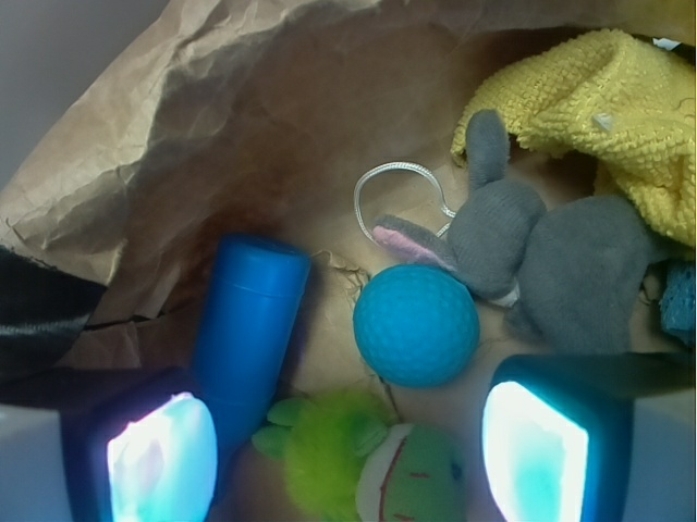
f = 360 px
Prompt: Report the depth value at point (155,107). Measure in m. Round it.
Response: Somewhere near 0.06 m.

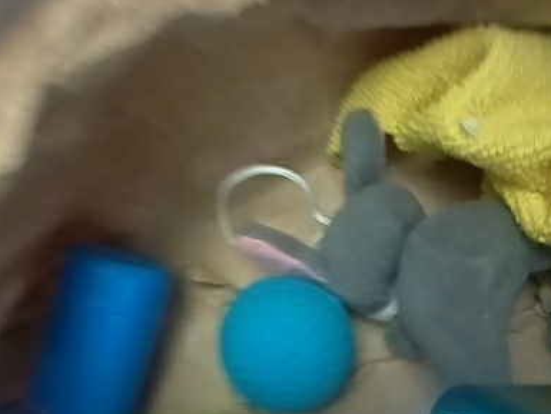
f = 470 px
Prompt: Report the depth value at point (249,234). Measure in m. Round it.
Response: Somewhere near 0.14 m.

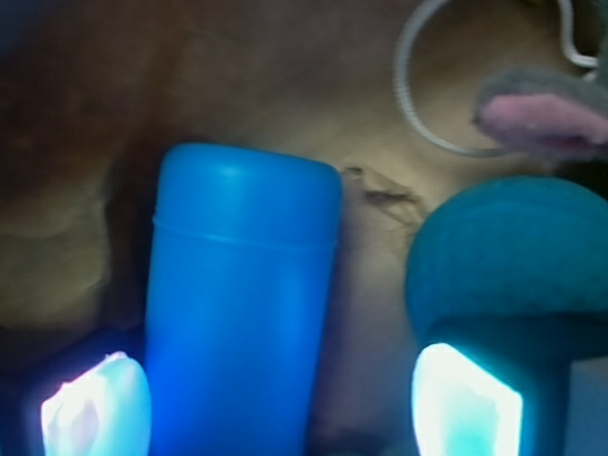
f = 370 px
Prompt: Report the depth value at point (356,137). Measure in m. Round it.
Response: Somewhere near 0.09 m.

